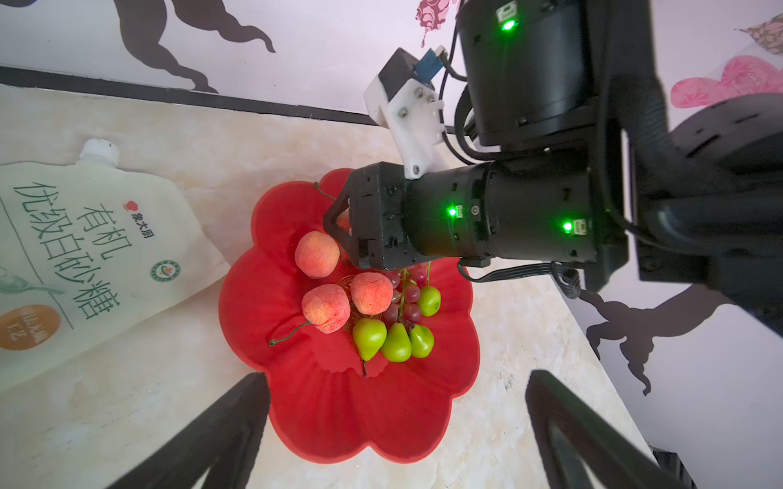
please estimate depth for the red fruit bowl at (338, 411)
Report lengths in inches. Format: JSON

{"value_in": 8.4}

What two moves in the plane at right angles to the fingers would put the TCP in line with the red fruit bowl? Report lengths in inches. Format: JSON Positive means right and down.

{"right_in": -1.7, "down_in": 4.9}

